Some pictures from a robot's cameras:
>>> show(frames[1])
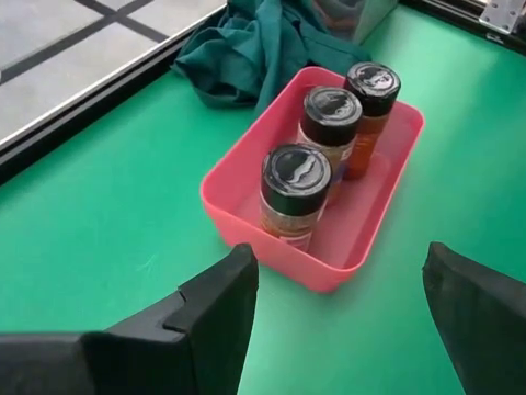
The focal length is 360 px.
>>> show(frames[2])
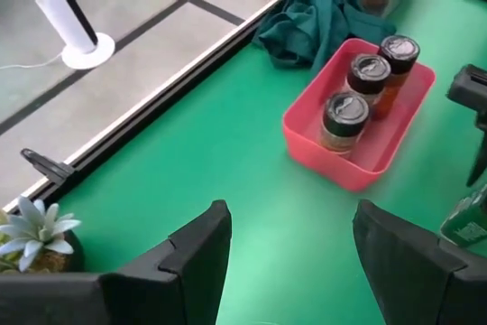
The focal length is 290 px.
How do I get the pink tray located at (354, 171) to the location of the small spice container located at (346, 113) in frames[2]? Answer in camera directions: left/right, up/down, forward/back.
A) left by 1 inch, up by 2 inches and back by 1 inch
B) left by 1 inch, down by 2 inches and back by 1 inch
A
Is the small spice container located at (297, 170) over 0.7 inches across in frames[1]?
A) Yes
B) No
A
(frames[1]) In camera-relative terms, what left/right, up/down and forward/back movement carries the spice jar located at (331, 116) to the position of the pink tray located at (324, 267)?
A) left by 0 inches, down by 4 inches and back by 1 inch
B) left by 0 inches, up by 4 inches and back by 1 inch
A
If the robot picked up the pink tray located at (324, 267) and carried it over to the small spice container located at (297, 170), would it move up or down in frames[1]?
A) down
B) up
B
